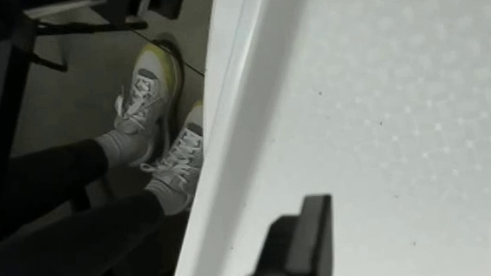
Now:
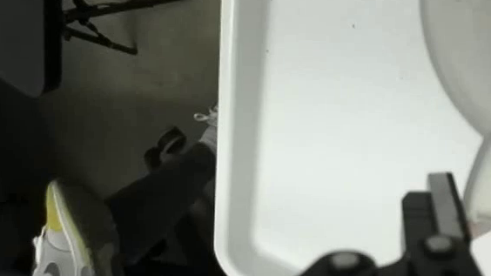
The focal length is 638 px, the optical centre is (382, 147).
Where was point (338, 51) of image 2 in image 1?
hidden
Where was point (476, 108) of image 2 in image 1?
moved
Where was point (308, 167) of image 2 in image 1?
out of view
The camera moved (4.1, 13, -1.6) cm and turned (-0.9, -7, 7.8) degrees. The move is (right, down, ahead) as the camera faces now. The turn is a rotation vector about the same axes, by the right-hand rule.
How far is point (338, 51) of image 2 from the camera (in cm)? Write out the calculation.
Match in image 1: hidden, so can't triangulate
Depth ≈ 39.9 cm
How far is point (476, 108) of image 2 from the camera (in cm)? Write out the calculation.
Match in image 1: it moved, so can't triangulate
Depth ≈ 15.3 cm
